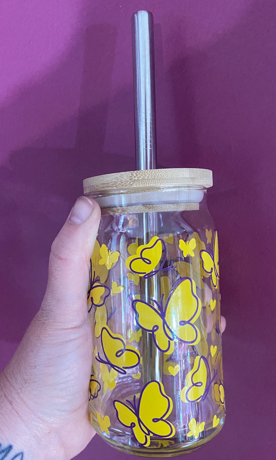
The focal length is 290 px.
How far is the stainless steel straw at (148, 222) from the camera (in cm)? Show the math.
Opposite edges: (141, 11), (153, 379)
Physical size ~ 20.4 cm
Apparent size = sqrt((153 - 141)**2 + (379 - 11)**2) = 368 px
Depth = focal length * physical size / apparent size = 290 * 20.4 / 368 = 16.1 cm
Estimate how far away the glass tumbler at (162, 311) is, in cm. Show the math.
Opposite edges: (151, 169), (158, 456)
Physical size ~ 15.4 cm
Apparent size = sqrt((158 - 151)**2 + (456 - 169)**2) = 287 px
Depth = focal length * physical size / apparent size = 290 * 15.4 / 287 = 15.6 cm
